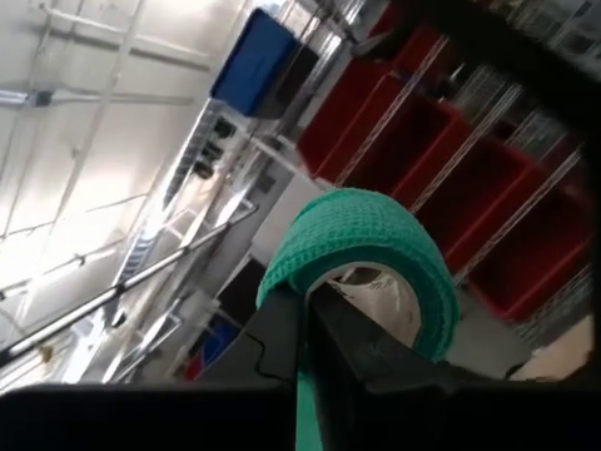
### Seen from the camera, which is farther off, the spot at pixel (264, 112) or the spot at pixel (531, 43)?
spot at pixel (264, 112)

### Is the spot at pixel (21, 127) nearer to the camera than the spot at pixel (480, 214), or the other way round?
spot at pixel (480, 214)

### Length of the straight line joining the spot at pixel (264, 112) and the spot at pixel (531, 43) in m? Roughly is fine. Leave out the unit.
1.7

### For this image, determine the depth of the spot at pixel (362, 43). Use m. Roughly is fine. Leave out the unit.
2.0

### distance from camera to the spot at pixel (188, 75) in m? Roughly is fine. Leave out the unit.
4.0

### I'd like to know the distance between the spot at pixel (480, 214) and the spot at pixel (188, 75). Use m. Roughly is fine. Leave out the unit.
3.2

